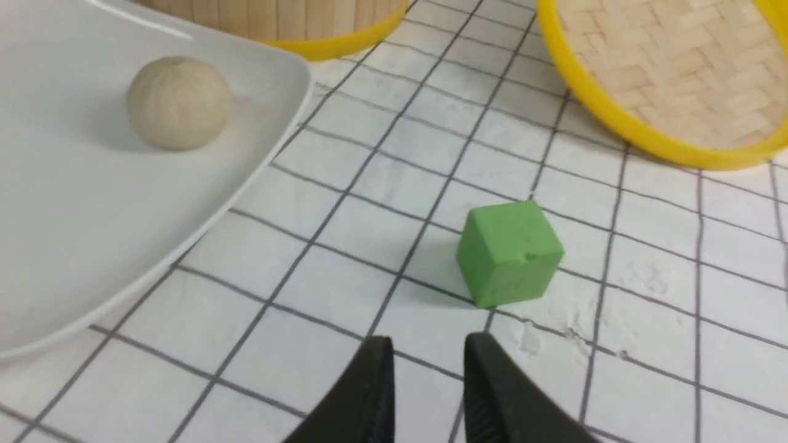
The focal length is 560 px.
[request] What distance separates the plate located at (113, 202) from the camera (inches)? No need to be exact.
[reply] About 11 in
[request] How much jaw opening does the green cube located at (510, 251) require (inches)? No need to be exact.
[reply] About 2 in
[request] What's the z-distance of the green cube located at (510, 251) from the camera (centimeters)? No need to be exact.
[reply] About 24 cm
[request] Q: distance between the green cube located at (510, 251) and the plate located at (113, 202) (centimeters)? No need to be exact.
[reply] About 19 cm
